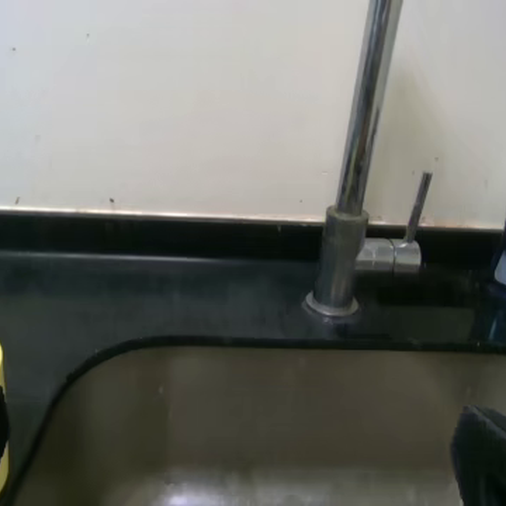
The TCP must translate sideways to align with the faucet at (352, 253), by 3in right.
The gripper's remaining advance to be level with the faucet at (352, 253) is 8in.
